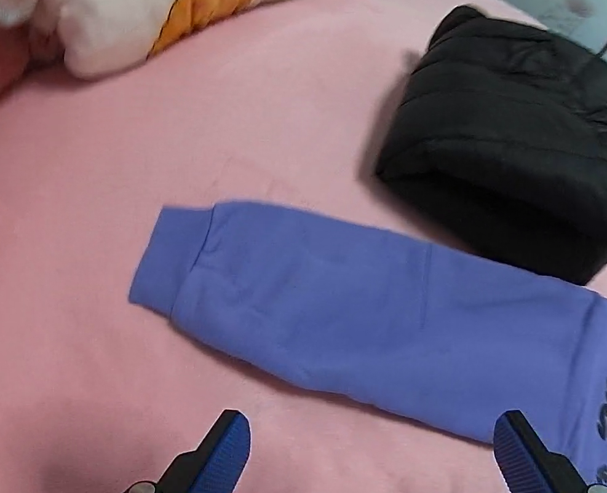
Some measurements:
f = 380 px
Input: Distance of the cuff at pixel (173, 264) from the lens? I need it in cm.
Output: 28.9
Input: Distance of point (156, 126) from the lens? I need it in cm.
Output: 38.5
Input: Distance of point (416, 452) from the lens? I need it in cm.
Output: 24.0
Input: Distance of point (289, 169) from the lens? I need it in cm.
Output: 36.9
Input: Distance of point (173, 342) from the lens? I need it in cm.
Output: 26.4
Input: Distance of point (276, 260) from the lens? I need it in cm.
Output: 29.8
